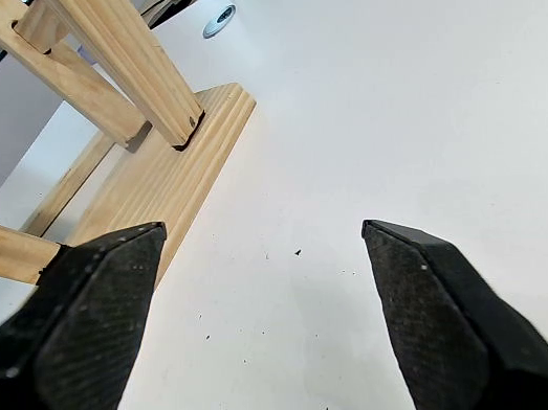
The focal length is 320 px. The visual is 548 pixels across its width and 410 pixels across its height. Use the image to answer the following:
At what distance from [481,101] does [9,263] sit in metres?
0.34

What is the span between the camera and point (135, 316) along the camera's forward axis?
7.7 cm

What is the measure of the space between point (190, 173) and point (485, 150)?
0.19 meters

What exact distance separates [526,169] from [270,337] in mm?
127

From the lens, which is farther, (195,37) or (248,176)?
(195,37)

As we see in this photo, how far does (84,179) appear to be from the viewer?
41.7 centimetres

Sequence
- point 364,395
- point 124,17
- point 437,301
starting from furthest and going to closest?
1. point 124,17
2. point 364,395
3. point 437,301

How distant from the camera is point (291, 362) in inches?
5.35

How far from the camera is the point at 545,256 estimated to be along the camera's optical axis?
11.2 cm

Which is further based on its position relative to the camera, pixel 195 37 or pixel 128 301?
pixel 195 37

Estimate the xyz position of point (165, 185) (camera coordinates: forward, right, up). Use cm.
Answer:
(25.4, -8.8, 1.6)

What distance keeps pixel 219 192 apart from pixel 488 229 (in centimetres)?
16.3

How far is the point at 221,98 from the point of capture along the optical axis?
26.9cm

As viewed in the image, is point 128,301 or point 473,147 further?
point 473,147

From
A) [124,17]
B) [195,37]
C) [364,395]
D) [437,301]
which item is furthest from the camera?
[195,37]

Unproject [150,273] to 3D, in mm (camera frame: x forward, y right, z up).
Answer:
(88, -35, -20)

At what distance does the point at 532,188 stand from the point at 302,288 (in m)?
0.10

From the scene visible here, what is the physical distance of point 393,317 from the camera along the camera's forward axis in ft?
0.27

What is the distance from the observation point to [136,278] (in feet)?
0.26

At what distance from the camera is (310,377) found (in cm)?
12.8

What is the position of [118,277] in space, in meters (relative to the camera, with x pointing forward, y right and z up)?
(0.070, -0.035, -0.017)

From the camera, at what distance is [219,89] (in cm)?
28.1

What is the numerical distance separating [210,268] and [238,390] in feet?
0.25
